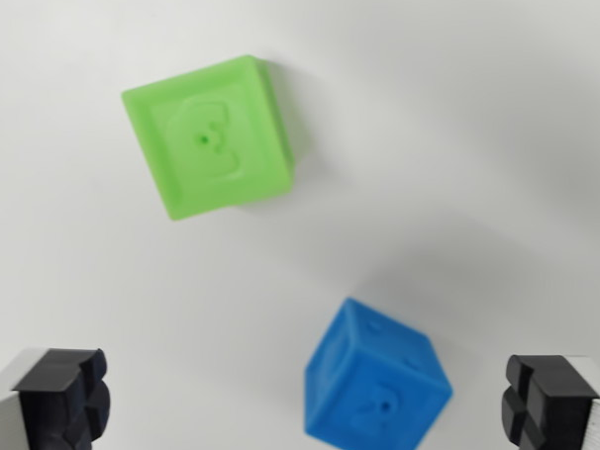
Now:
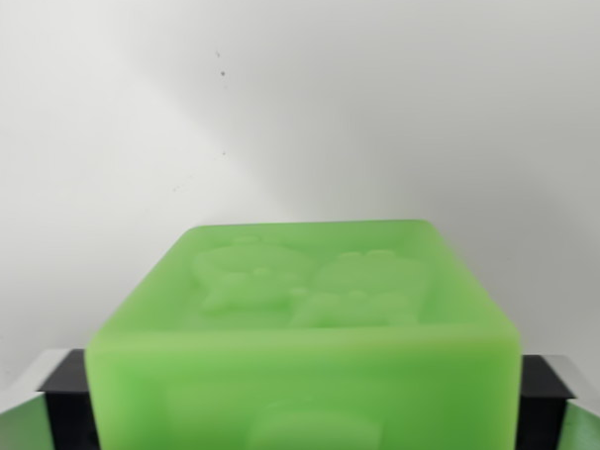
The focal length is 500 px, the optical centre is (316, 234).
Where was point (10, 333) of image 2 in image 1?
[95, 163]
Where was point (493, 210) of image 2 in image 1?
[289, 47]
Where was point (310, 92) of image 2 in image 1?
[194, 15]
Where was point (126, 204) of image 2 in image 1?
[131, 87]
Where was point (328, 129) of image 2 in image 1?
[206, 29]
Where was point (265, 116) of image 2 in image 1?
[179, 30]
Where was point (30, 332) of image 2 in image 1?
[104, 160]
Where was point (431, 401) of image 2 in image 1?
[239, 93]
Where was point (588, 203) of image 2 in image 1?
[328, 33]
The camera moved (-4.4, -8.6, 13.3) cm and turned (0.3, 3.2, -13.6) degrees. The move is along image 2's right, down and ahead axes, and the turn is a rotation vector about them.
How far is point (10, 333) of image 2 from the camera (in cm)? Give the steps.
Same point in image 1: (95, 163)
Lens distortion: small
With the camera's turn undone = (95, 163) rotated by (-0.3, -3.2, 13.6) degrees = (85, 109)
Disparity in y = 109 - 333 = -224 px
Pixels from centre = 109 - 234 = -125 px
Depth = (focal length * move down - pixels from centre * move ahead) / disparity = (500 * (-8.6) - (-125) * 13.3) / (-224) = (-4300 - (-1662.5)) / (-224) = -2637.5 / (-224) = 11.8 cm
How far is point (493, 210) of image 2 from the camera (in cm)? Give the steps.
Same point in image 1: (289, 47)
Lens distortion: small
With the camera's turn undone = (289, 47) rotated by (-0.3, -3.2, 13.6) degrees = (306, 45)
Disparity in x = 306 - 493 = -187 px
Pixels from centre = 306 - 316 = -10 px
Depth = (focal length * move right - pixels from centre * move ahead) / disparity = (500 * (-4.4) - (-10) * 13.3) / (-187) = (-2200 - (-133)) / (-187) = -2067 / (-187) = 11.1 cm
